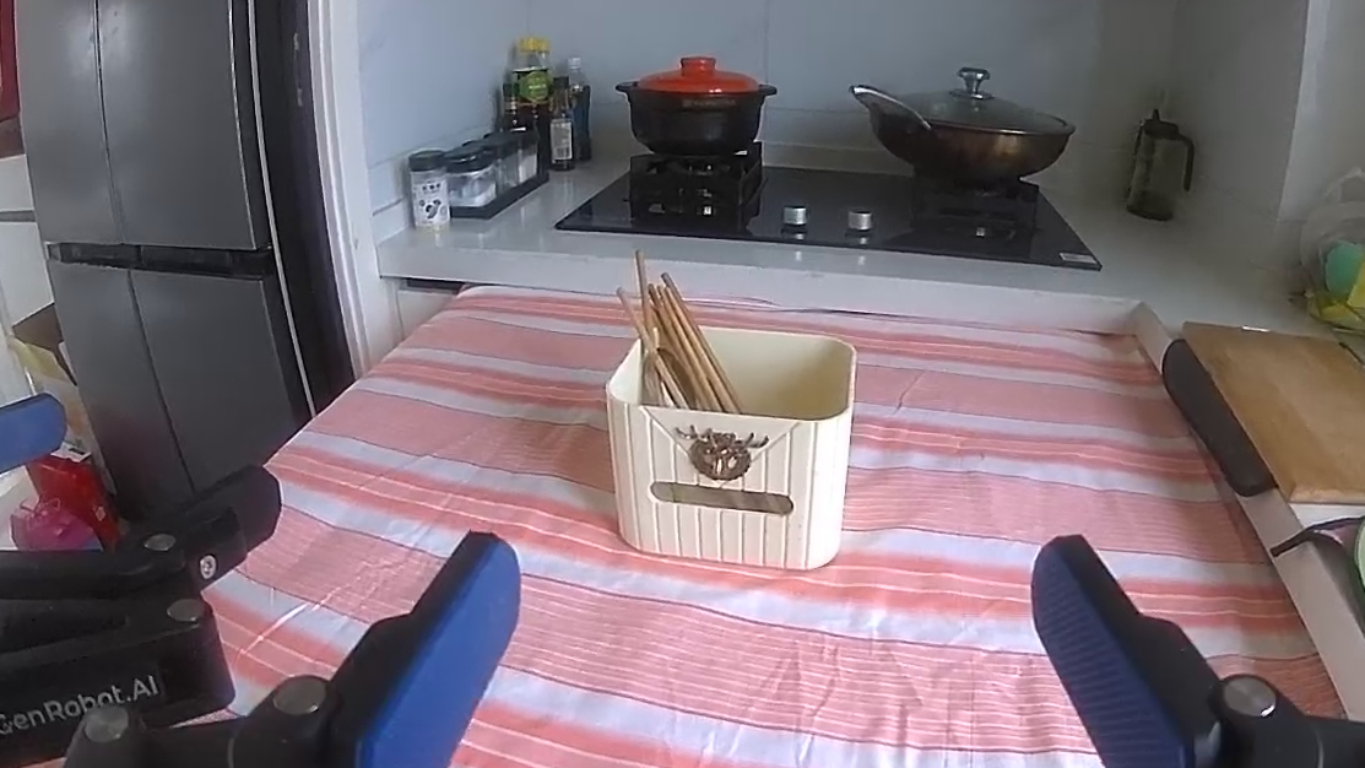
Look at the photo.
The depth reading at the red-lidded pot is 107.2 cm.
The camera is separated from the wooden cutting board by 51.4 cm.
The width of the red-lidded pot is 20.2 cm.
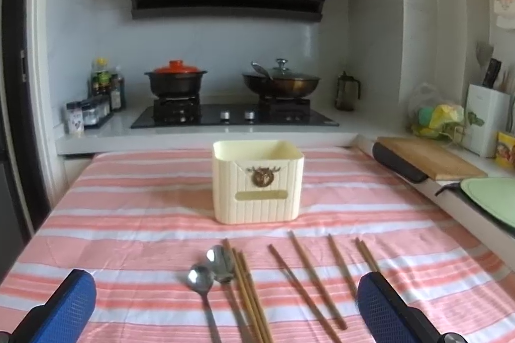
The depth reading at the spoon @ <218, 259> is 44.7 cm.
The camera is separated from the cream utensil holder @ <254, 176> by 53.3 cm.
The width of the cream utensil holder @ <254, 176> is 15.9 cm.
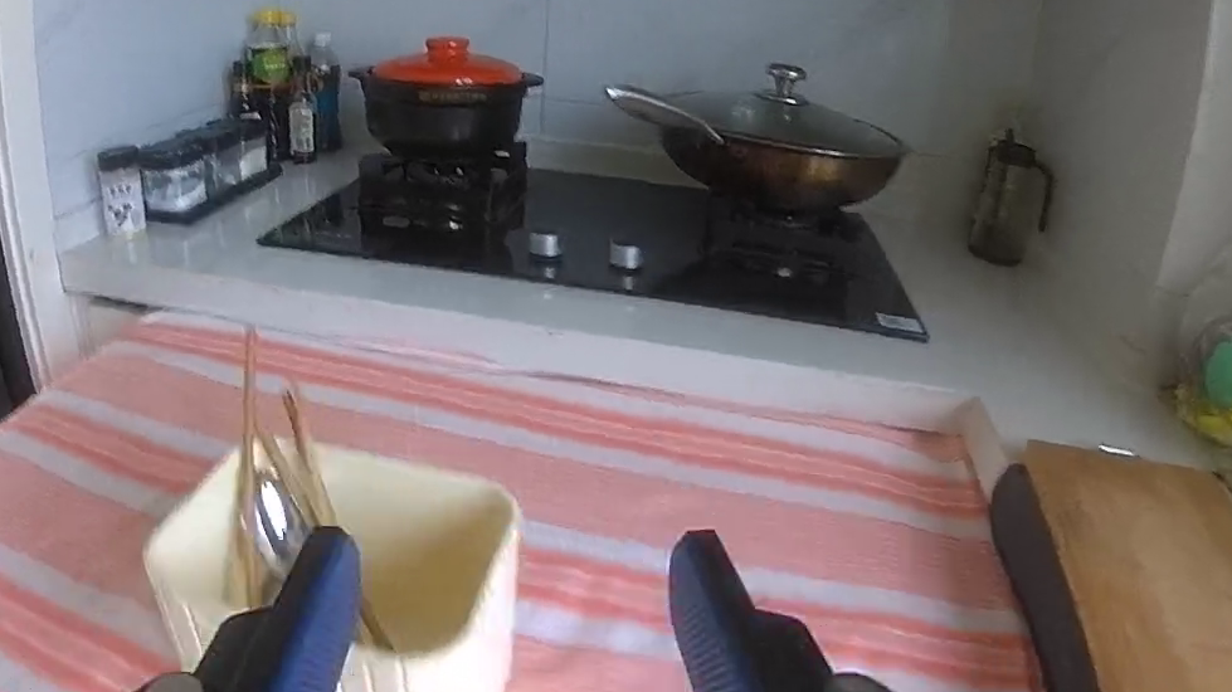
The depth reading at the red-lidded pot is 89.1 cm.
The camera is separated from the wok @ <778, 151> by 75.5 cm.
